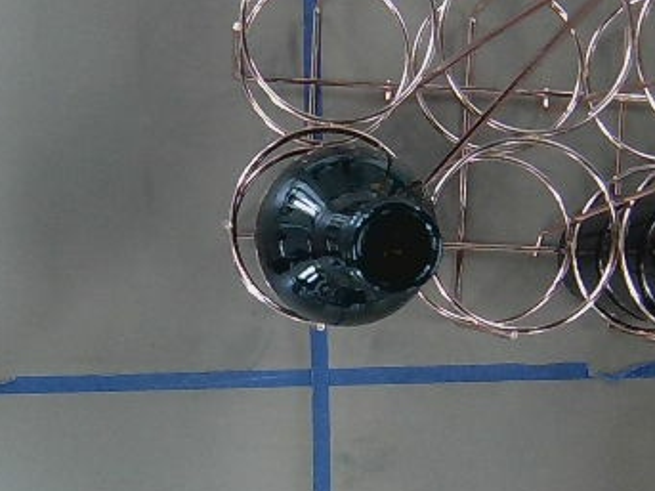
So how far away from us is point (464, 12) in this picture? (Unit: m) approx. 0.519 meters
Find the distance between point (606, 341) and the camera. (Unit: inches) approx. 20.4 inches
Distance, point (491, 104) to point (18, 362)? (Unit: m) approx. 0.302 meters
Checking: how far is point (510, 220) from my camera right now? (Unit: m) approx. 0.515 meters
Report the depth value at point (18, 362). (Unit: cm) approx. 48.3 centimeters
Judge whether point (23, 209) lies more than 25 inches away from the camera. no
